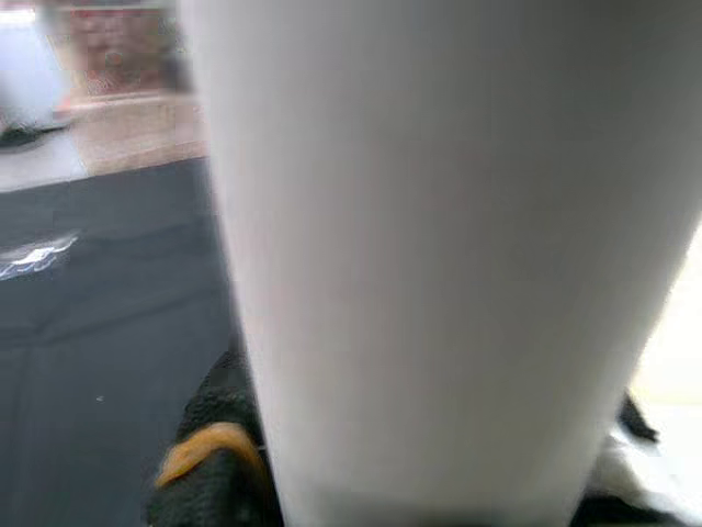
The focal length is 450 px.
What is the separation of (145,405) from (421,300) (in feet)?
0.877

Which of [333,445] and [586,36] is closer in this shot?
[586,36]

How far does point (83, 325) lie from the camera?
331mm

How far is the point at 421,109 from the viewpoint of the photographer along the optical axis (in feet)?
0.126

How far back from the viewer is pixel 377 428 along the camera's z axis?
58 mm

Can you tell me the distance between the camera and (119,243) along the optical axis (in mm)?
432

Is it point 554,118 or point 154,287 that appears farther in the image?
point 154,287

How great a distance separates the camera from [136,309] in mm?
344

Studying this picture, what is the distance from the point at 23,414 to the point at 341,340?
29.9cm

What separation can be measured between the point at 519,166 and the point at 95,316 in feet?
1.202

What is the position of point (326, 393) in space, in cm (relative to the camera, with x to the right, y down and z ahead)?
(-0.3, 1.7, 5.6)

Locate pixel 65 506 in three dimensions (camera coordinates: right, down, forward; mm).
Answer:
(-138, 120, 218)

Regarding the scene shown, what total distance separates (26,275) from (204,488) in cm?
42.6

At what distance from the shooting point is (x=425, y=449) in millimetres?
60

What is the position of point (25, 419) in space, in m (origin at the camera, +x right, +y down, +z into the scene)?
(-0.190, 0.095, 0.263)

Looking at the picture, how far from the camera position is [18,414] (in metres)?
0.266

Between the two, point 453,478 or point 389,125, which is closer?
point 389,125

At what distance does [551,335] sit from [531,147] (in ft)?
0.072

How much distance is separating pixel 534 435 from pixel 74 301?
38.4 centimetres

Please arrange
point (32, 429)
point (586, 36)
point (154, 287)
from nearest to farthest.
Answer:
1. point (586, 36)
2. point (32, 429)
3. point (154, 287)

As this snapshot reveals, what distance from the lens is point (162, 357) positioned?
30.0cm

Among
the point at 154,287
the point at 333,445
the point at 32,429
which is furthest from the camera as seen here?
the point at 154,287

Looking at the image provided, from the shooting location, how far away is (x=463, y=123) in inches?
1.58
